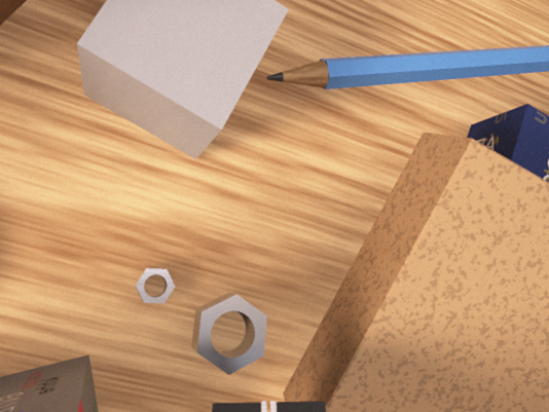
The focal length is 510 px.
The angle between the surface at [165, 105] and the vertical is 0 degrees.
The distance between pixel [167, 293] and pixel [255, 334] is 28mm.
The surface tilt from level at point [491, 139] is 90 degrees.
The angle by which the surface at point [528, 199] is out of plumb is 71 degrees.
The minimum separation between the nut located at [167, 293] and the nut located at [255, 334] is 9mm.
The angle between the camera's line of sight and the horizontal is 71 degrees.
